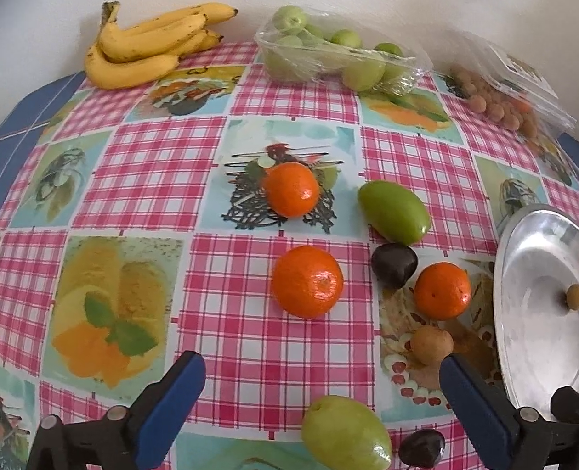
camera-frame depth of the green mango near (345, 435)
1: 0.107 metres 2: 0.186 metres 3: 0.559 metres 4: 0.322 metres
1
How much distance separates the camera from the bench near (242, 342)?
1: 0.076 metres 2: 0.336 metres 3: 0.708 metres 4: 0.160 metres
4
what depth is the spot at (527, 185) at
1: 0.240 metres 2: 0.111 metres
1
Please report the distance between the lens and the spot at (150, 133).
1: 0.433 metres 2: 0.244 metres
2
